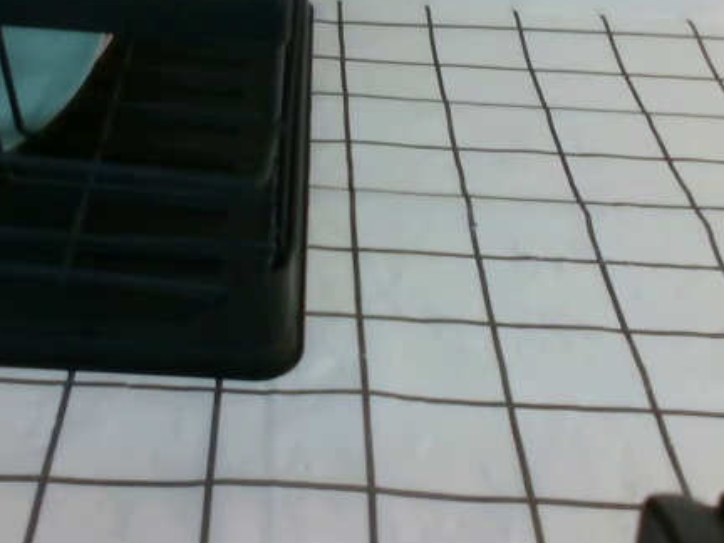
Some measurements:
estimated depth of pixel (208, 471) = 13.0 inches
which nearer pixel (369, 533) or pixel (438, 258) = Pixel (369, 533)
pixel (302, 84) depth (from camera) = 19.7 inches
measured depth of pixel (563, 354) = 15.5 inches
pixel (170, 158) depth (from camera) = 17.4 inches
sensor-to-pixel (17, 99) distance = 14.9 inches
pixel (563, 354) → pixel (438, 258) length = 2.7 inches
